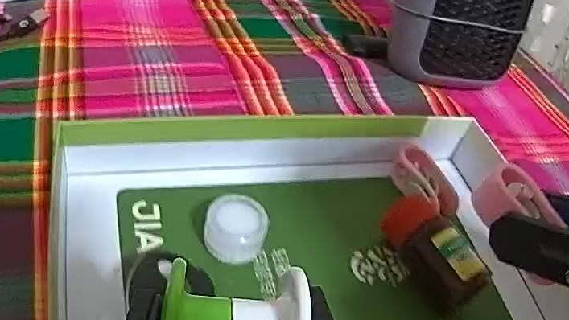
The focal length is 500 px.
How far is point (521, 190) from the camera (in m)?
0.16
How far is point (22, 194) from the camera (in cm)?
23.2
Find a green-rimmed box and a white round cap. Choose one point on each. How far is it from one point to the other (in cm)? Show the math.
Green-rimmed box: at (133, 189), depth ≈ 24.4 cm
White round cap: at (235, 229), depth ≈ 21.3 cm
Difference across the image ≈ 5.3 cm
Depth difference = 24.4 − 21.3 = 3.1 cm
Distance = √(difference across the image² + depth difference²) = √(5.3² + 3.1²) = 6.1 cm
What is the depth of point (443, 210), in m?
0.25
